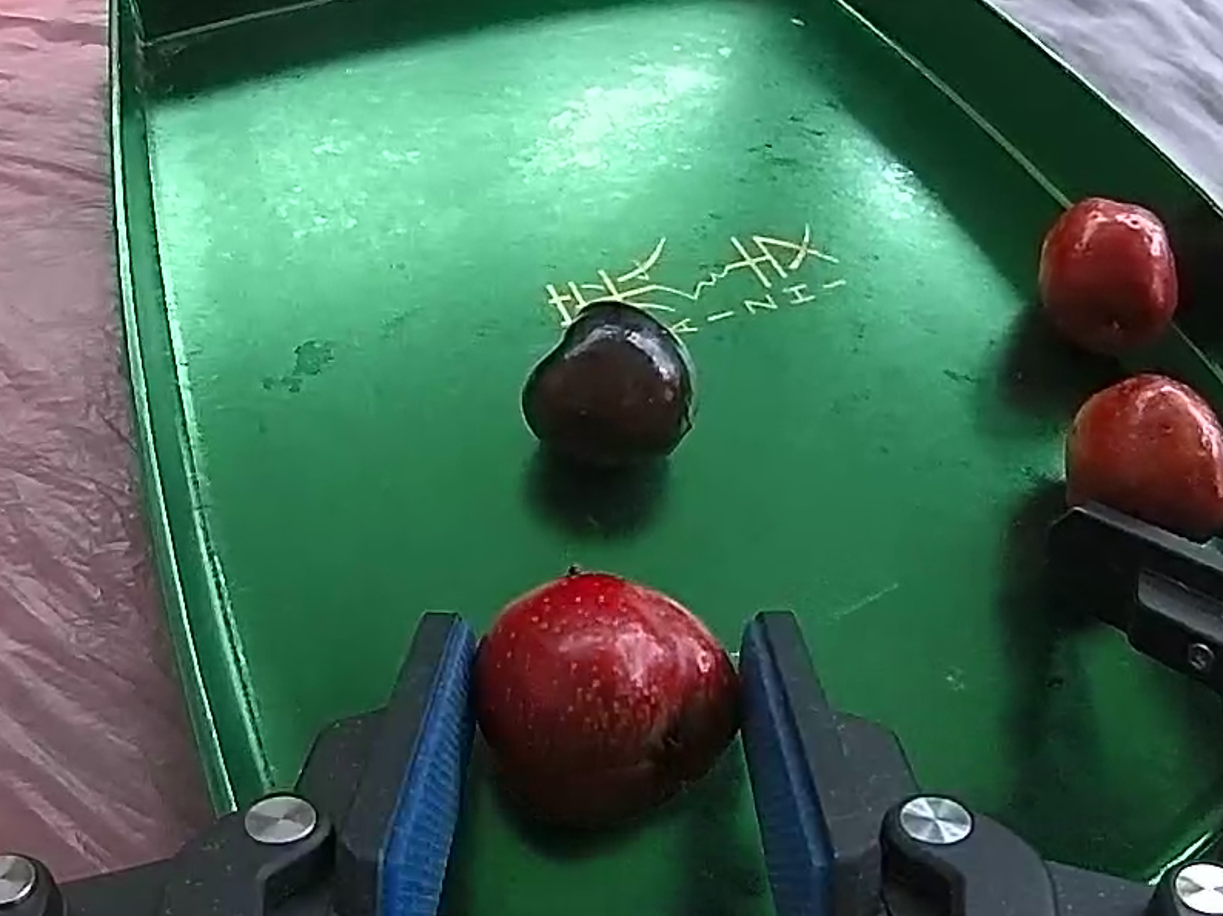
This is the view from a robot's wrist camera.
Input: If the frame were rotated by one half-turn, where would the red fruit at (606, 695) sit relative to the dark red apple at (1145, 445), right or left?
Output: Right
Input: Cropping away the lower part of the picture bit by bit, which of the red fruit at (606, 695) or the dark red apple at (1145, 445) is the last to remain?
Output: The dark red apple
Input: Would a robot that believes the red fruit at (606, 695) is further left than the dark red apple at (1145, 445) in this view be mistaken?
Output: No
